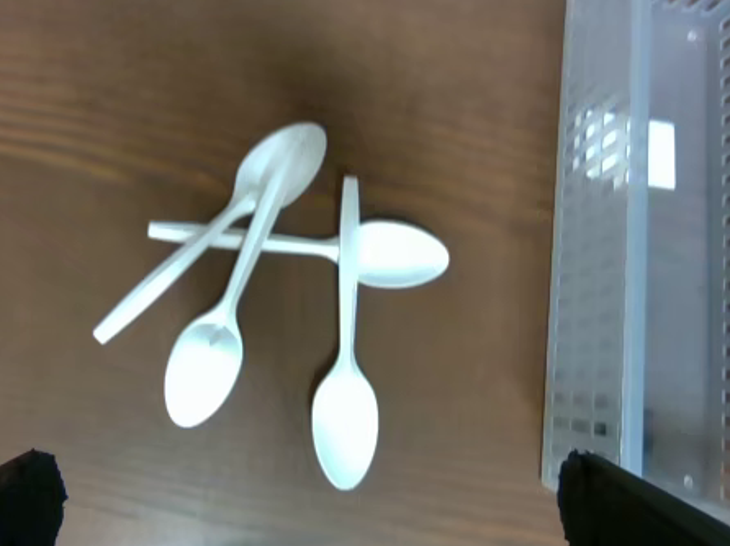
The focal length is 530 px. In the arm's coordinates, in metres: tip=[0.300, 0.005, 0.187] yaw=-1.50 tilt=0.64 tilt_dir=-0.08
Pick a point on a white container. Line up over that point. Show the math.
White container: at (684, 393)
Spot straight below the gripper: (258, 418)
Gap right in the image ≈ 0.254 m
Gap up in the image ≈ 0.016 m
Image right, in the arm's axes = (cos(yaw), sin(yaw)) = (cos(-1.50), sin(-1.50)) = (0.071, -0.997)
Image up, in the arm's axes = (-sin(yaw), cos(yaw)) = (0.997, 0.071)
Move = gap right × image right + gap up × image up = 0.254 × (0.071, -0.997) + 0.016 × (0.997, 0.071) = (0.034, -0.252) m
Goal = tip + move = (0.300, 0.005) + (0.034, -0.252) = (0.334, -0.247) m
Length of the move = √(0.034² + (-0.252)²) = 0.254 m
Lined up before moving (within 0.02 m)? 0.254 ≥ 0.02, so no
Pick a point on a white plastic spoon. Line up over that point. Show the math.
White plastic spoon: at (205, 363)
Spot straight below the gripper: (258, 418)
Gap right in the image ≈ -0.029 m
Gap up in the image ≈ 0.029 m
Image right, in the arm's axes = (cos(yaw), sin(yaw)) = (cos(-1.50), sin(-1.50)) = (0.071, -0.997)
Image up, in the arm's axes = (-sin(yaw), cos(yaw)) = (0.997, 0.071)
Move = gap right × image right + gap up × image up = -0.029 × (0.071, -0.997) + 0.029 × (0.997, 0.071) = (0.027, 0.031) m
Goal = tip + move = (0.300, 0.005) + (0.027, 0.031) = (0.327, 0.036) m
Length of the move = √(0.027² + 0.031²) = 0.041 m
Lined up before moving (within 0.02 m)? 0.041 ≥ 0.02, so no
